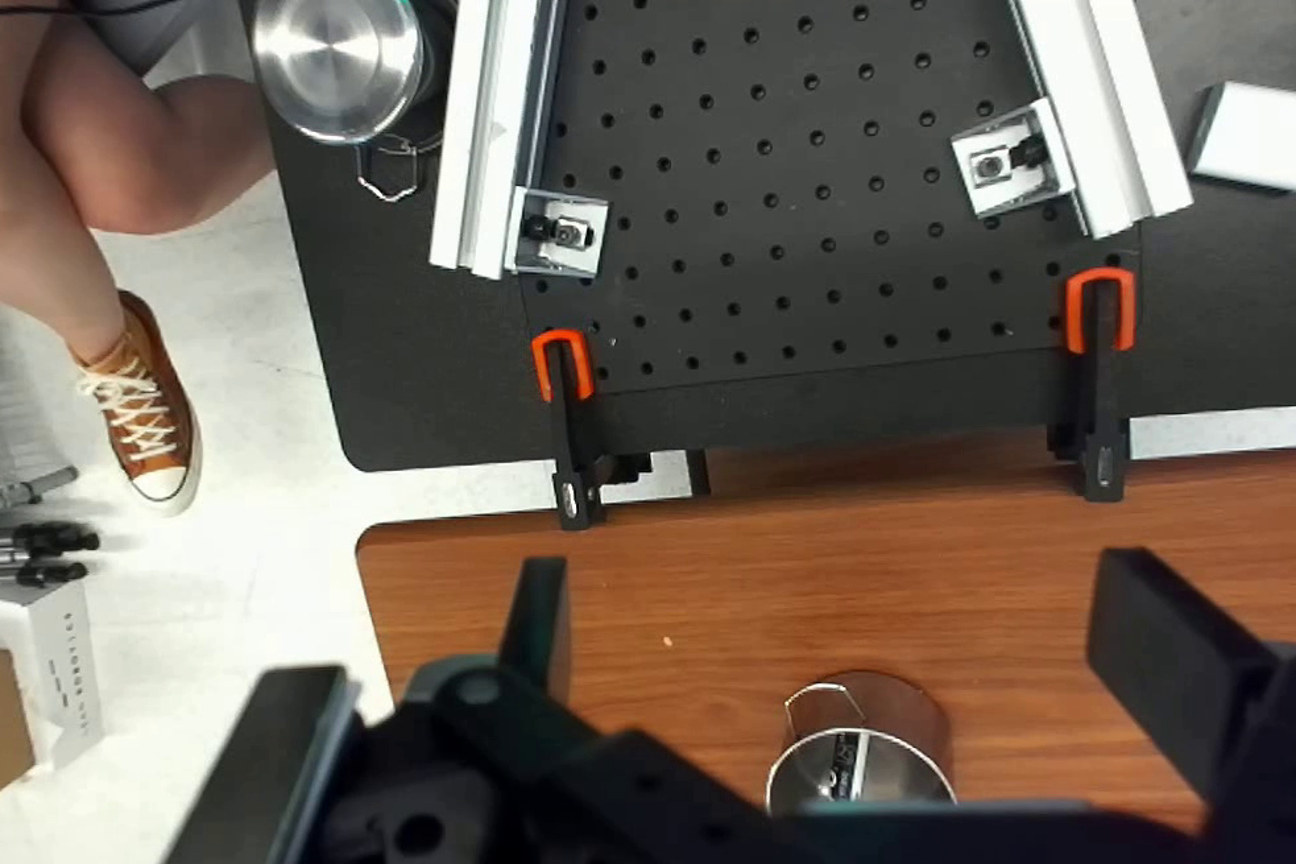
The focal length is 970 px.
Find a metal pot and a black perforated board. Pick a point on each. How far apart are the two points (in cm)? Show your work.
Metal pot: at (353, 54), depth ≈ 48.2 cm
Black perforated board: at (757, 120), depth ≈ 47.7 cm
Difference in the image plane ≈ 20.3 cm
Depth difference = 48.2 - 47.7 = 0.5 cm
Total distance = sqrt(difference in the image plane^2 + depth difference^2) = sqrt(20.3^2 + 0.5^2) = 20.3 cm
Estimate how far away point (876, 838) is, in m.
0.090
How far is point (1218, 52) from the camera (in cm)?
42.6
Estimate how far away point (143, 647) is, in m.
1.881
